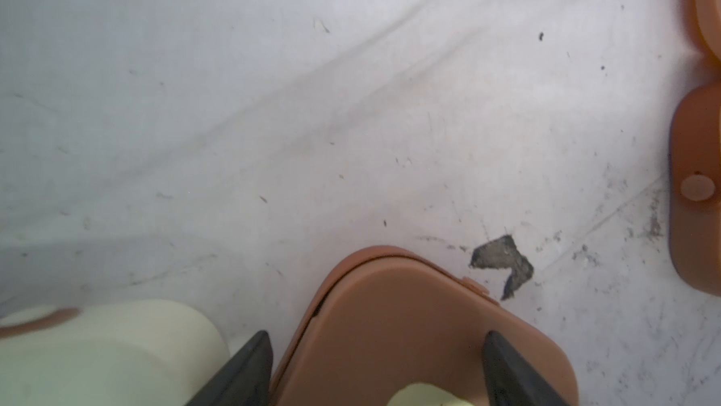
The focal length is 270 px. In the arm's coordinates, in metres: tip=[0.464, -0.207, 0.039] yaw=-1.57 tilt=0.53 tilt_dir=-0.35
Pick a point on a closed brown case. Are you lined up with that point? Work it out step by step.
Closed brown case: pixel (398, 290)
Spot straight below the gripper: (382, 347)
Gap right in the picture ≈ 0.004 m
Gap up in the picture ≈ 0.020 m
Picture right, in the arm's axes = (cos(yaw), sin(yaw)) = (cos(-1.57), sin(-1.57)) = (0.001, -1.000)
Picture up, in the arm's axes = (-sin(yaw), cos(yaw)) = (1.000, 0.001)
Move = gap right × picture right + gap up × picture up = 0.004 × (0.001, -1.000) + 0.020 × (1.000, 0.001) = (0.020, -0.004) m
Goal = tip + move = (0.464, -0.207) + (0.020, -0.004) = (0.484, -0.211) m
Length of the move = √(0.020² + (-0.004)²) = 0.02040 m
Lined up (within 0.02 m)? 0.02040 ≥ 0.02, so no
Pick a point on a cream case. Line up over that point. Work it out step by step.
Cream case: pixel (105, 352)
Spot straight below the gripper: (382, 347)
Gap right in the picture ≈ -0.078 m
Gap up in the picture ≈ 0.009 m
Picture right, in the arm's axes = (cos(yaw), sin(yaw)) = (cos(-1.57), sin(-1.57)) = (0.001, -1.000)
Picture up, in the arm's axes = (-sin(yaw), cos(yaw)) = (1.000, 0.001)
Move = gap right × picture right + gap up × picture up = -0.078 × (0.001, -1.000) + 0.009 × (1.000, 0.001) = (0.009, 0.078) m
Goal = tip + move = (0.464, -0.207) + (0.009, 0.078) = (0.473, -0.129) m
Length of the move = √(0.009² + 0.078²) = 0.079 m
Lined up to begin with (within 0.02 m)? 0.079 ≥ 0.02, so no
